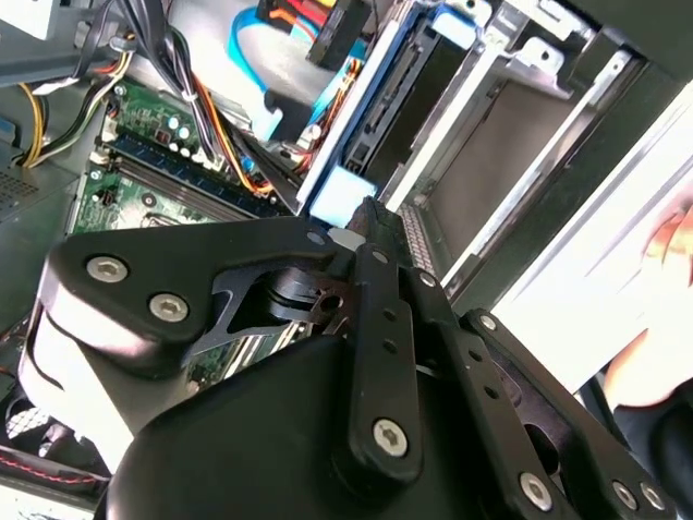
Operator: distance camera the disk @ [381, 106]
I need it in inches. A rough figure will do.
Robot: 7 in.
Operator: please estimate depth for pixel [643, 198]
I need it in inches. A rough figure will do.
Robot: 14 in.
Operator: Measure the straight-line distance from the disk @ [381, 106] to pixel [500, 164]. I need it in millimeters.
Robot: 103 mm.
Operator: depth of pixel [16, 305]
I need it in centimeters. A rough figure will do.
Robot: 35 cm.
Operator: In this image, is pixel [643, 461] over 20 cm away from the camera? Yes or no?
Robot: Yes.
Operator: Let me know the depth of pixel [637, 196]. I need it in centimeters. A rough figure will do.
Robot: 36 cm.
